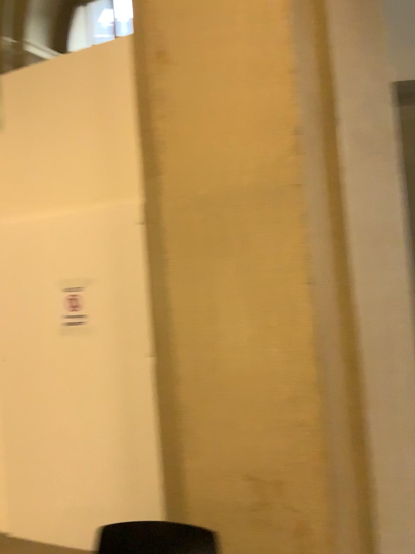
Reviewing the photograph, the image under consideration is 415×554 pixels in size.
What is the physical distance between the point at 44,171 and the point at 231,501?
2422 mm

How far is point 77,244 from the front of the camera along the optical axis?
3.14m

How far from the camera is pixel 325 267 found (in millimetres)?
1655

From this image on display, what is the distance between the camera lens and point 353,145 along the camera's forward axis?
5.90 ft

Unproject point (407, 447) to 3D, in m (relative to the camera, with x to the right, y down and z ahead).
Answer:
(0.81, 0.69, 2.02)

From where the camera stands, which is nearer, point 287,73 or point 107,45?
point 287,73

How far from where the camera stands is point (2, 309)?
3388mm

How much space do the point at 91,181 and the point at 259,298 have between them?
184cm

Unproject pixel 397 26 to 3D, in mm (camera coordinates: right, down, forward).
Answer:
(1684, -2213, 4365)

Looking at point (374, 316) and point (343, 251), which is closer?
point (343, 251)

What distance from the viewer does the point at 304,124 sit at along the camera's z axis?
1.62 meters

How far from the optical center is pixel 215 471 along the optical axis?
1.76m

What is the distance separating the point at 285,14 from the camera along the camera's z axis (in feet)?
5.33

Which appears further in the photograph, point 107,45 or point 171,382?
point 107,45

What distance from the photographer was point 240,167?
1689mm

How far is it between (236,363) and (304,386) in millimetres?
241

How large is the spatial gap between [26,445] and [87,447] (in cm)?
50

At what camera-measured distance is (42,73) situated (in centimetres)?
327

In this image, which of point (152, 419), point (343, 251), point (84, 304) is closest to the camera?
point (343, 251)

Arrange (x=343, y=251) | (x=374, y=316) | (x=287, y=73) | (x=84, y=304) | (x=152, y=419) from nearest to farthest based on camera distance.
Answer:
(x=287, y=73)
(x=343, y=251)
(x=374, y=316)
(x=152, y=419)
(x=84, y=304)

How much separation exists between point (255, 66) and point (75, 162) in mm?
1815

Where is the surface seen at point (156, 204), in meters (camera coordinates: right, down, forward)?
(-0.19, -0.28, 1.91)

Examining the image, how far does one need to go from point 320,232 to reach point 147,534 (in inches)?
44.3
